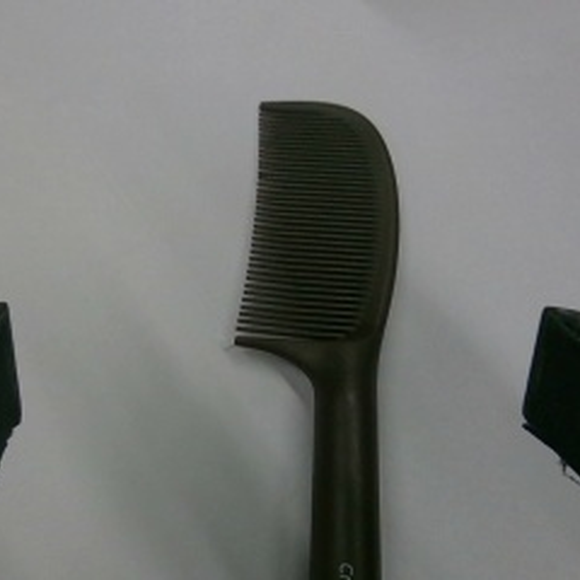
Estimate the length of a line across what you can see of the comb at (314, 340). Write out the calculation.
Real span ≈ 4.6 cm
Opposite edges: (235, 336), (379, 344)
Apparent span = sqrt((379 - 235)^2 + (344 - 336)^2) = 144 px
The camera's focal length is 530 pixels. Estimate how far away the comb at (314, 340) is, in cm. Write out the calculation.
Depth = focal length * real span / apparent span = 530 * 4.6 / 144 = 16.9 cm
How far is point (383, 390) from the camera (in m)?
0.169
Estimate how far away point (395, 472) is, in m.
0.159
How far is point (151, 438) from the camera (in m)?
0.162
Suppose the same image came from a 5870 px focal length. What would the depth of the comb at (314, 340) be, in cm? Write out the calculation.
Depth = focal length * real span / apparent span = 5870 * 4.6 / 144 = 187.5 cm
